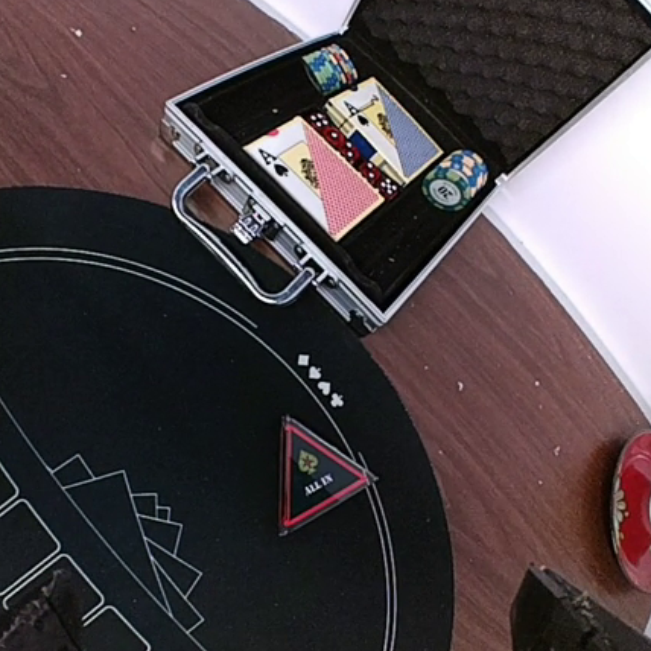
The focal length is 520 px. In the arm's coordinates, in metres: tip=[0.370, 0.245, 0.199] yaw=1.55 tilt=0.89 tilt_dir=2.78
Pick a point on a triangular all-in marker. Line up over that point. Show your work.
Triangular all-in marker: at (320, 476)
Going straight down, the gripper lands at: (172, 568)
Gap right in the picture ≈ 0.085 m
Gap up in the picture ≈ 0.054 m
Picture right, in the arm's axes = (cos(yaw), sin(yaw)) = (cos(1.55), sin(1.55)) = (0.021, 1.000)
Picture up, in the arm's axes = (-sin(yaw), cos(yaw)) = (-1.000, 0.021)
Move = gap right × picture right + gap up × picture up = 0.085 × (0.021, 1.000) + 0.054 × (-1.000, 0.021) = (-0.052, 0.086) m
New position = tip + move = (0.370, 0.245) + (-0.052, 0.086) = (0.318, 0.331) m
Distance to move = √((-0.052)² + 0.086²) = 0.100 m
Already lined up (within 0.02 m)? 0.100 ≥ 0.02, so no
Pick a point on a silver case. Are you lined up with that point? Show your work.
Silver case: at (312, 266)
Going straight down, the gripper lands at: (172, 568)
Gap right in the picture ≈ 0.070 m
Gap up in the picture ≈ 0.177 m
Picture right, in the arm's axes = (cos(yaw), sin(yaw)) = (cos(1.55), sin(1.55)) = (0.021, 1.000)
Picture up, in the arm's axes = (-sin(yaw), cos(yaw)) = (-1.000, 0.021)
Move = gap right × picture right + gap up × picture up = 0.070 × (0.021, 1.000) + 0.177 × (-1.000, 0.021) = (-0.176, 0.074) m
New position = tip + move = (0.370, 0.245) + (-0.176, 0.074) = (0.194, 0.319) m
Distance to move = √((-0.176)² + 0.074²) = 0.191 m
Lined up (within 0.02 m)? 0.191 ≥ 0.02, so no
